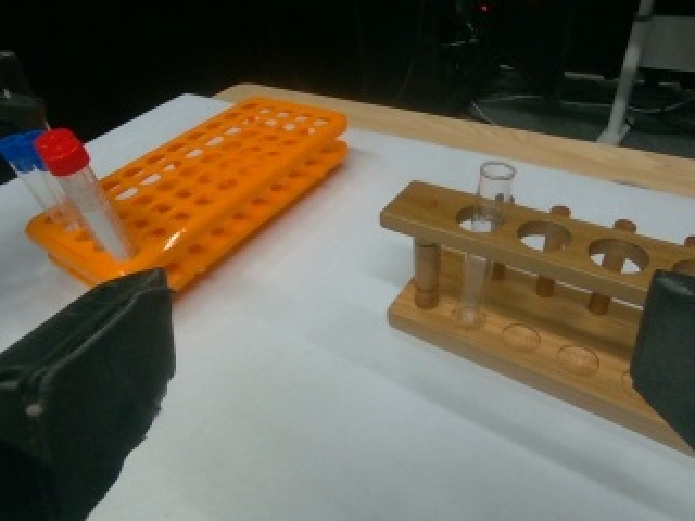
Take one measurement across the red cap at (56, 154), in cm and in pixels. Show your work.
Real size ~ 1.9 cm
Edge pixels: (44, 163), (76, 141)
Apparent size = sqrt((76 - 44)**2 + (163 - 141)**2) = 39 px
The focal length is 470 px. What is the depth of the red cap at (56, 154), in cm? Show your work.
Distance = focal length * real size / apparent size = 470 * 1.9 / 39 = 22.9 cm
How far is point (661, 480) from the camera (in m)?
0.204
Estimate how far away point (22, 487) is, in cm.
5.7
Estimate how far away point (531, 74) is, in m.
1.761
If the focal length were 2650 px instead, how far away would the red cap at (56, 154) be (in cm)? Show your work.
Distance = focal length * real size / apparent size = 2650 * 1.9 / 39 = 129.1 cm
